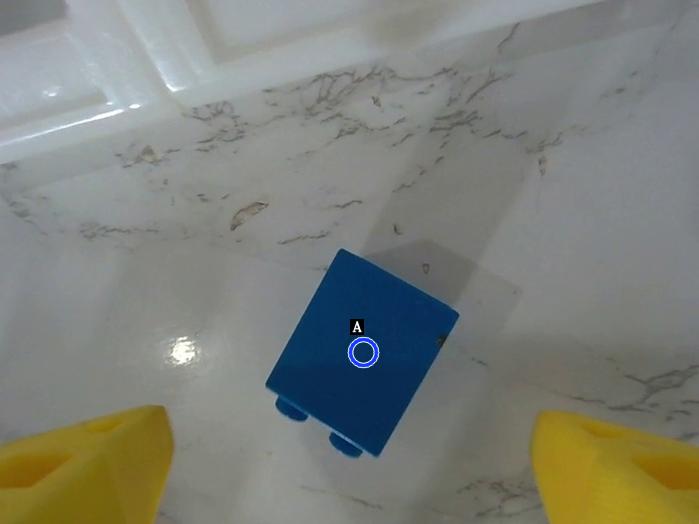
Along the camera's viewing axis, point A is 10.3 centimeters out.
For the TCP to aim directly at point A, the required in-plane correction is 0.3 centimeters right and 1.0 centimeters up.
